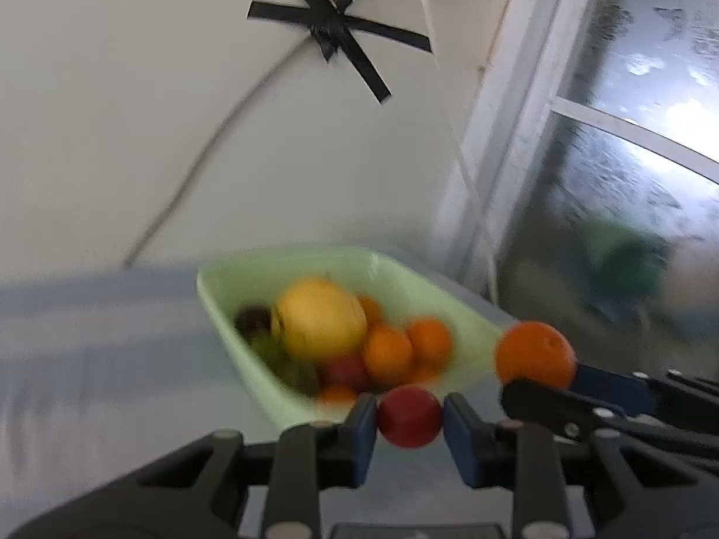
Q: After a vertical flip (top swapped with bottom), which half of the image would the part of the pale green basket located at 232,283 be in, left or right?
A. left
B. right
A: A
Q: Viewed in portrait after an anticlockwise quarter-turn, does the pale green basket located at 232,283 lie toward the top or bottom?
A. bottom
B. top
A: A
Q: Which side of the large yellow fruit located at 320,322 is the inner side, facing the orange fruit located at 430,338, in the image, left or right?
A. left
B. right
A: B
